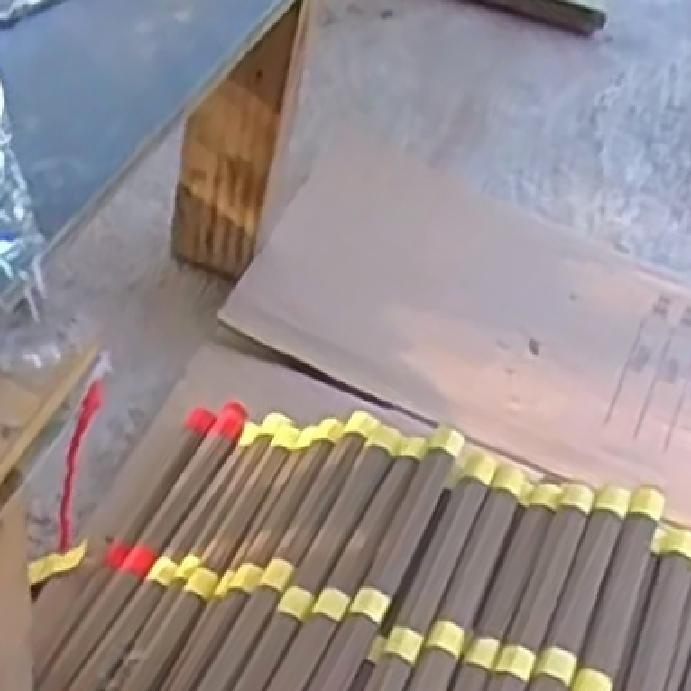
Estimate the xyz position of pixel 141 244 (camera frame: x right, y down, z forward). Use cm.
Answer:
(-19.0, -9.4, 117.2)

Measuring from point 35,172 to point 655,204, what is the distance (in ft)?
2.98

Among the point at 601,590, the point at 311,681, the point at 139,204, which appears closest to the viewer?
the point at 311,681

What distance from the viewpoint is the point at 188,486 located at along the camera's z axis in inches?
36.79

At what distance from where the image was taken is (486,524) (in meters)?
0.87

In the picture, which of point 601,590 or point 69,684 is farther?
point 601,590

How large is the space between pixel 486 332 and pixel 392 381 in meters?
0.11

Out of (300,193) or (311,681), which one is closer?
(311,681)

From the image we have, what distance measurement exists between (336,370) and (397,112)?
407 millimetres

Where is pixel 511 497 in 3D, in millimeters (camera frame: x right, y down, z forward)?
(110, 103, 864)

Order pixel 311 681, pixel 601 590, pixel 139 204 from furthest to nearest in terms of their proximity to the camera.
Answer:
pixel 139 204, pixel 601 590, pixel 311 681

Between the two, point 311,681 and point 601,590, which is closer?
point 311,681

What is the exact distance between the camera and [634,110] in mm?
1460

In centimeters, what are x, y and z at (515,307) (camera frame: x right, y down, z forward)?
(14.8, -3.1, 116.6)

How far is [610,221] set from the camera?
51.66 inches

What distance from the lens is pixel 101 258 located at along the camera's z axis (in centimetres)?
113.6

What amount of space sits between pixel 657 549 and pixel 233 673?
296 mm

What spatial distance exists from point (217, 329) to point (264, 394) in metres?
0.07

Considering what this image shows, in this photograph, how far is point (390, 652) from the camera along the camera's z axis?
76.0 centimetres

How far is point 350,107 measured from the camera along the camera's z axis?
4.447ft

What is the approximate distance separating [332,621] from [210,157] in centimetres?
46.8

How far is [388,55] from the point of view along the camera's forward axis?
1.45 meters

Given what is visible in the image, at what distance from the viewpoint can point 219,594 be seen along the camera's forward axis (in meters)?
0.82
